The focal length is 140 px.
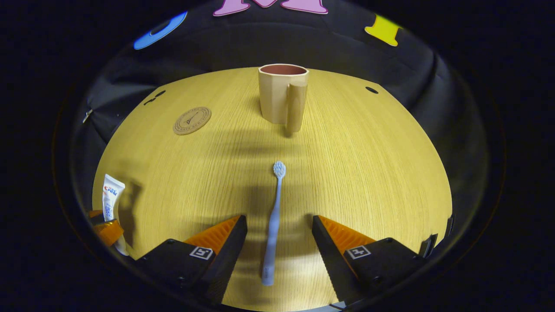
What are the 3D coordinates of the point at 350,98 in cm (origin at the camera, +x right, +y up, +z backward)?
(20.4, 19.7, -31.6)

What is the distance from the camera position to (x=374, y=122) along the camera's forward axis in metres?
0.261

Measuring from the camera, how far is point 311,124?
0.241 m

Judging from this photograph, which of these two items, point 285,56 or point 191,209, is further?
point 285,56

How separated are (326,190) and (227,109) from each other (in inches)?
10.07

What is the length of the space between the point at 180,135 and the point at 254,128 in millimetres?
151

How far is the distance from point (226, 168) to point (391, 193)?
10.34 inches

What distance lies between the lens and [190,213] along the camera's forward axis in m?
0.147

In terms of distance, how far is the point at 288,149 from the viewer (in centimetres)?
20.9

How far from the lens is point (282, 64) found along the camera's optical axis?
199 mm

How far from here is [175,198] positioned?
6.15 inches

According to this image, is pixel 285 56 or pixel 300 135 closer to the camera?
pixel 300 135

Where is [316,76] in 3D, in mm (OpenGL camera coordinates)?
(134, 327, -389)

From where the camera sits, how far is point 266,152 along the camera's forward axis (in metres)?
0.204

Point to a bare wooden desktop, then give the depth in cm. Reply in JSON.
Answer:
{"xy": [368, 173], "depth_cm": 18.7}

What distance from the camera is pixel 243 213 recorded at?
0.153 m

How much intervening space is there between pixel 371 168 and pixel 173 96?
579 millimetres

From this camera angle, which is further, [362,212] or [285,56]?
[285,56]
